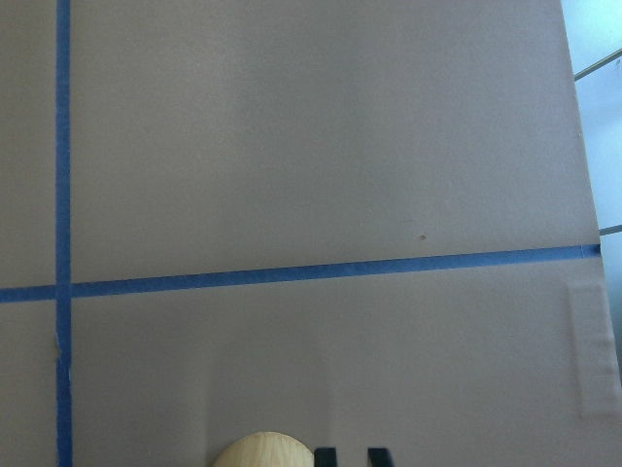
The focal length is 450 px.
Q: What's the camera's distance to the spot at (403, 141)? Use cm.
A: 35.1 centimeters
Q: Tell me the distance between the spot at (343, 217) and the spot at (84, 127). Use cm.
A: 20.3 centimeters
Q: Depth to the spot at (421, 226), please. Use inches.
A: 13.5 inches
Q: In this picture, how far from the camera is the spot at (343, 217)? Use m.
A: 0.340 meters
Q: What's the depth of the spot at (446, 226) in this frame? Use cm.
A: 34.6 centimeters
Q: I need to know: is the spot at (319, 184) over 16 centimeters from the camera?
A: yes
